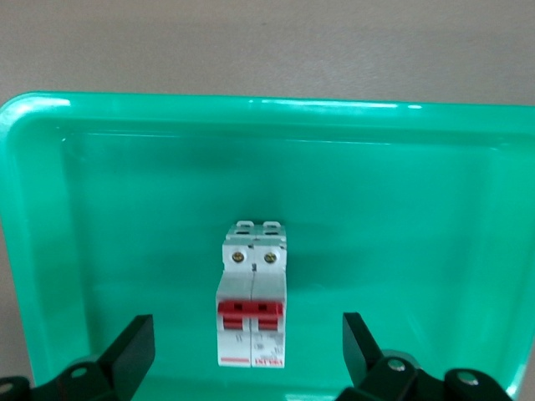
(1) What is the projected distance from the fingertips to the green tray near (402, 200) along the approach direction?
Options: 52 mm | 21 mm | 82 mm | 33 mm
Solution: 52 mm
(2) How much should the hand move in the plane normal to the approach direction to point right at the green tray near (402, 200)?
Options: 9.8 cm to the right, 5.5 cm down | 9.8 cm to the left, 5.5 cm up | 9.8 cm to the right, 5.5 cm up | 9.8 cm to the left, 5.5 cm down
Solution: 9.8 cm to the right, 5.5 cm up
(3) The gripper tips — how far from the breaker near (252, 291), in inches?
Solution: 0.5 in.
